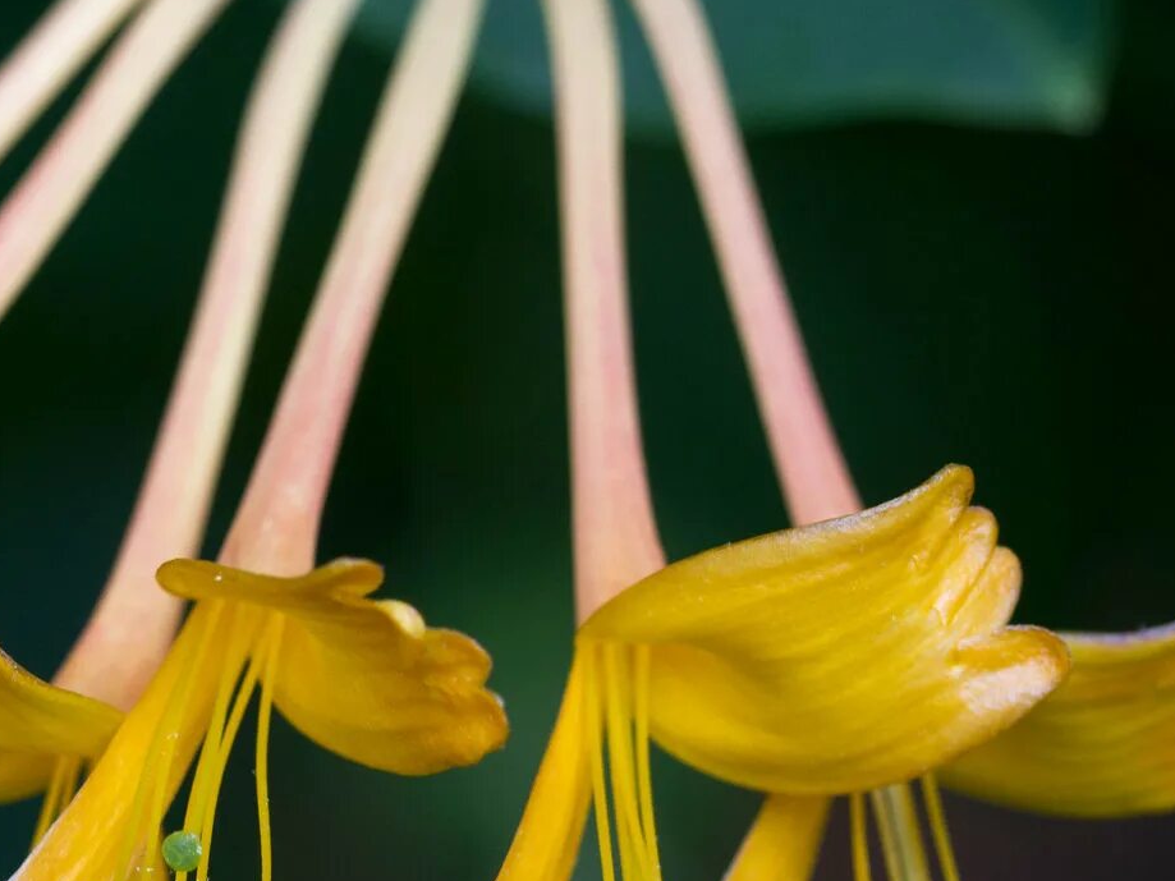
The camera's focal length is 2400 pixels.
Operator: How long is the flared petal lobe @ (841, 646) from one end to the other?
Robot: approx. 1.7 cm
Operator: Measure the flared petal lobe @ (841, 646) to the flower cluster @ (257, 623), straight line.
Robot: approx. 2.3 cm
